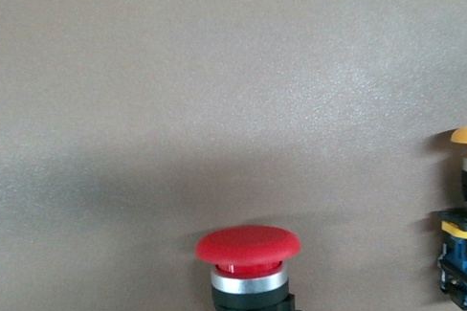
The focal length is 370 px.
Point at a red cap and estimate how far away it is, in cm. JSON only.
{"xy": [248, 252], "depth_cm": 12.7}
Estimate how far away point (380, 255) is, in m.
0.17
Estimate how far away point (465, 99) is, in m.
0.16
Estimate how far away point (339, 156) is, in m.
0.16
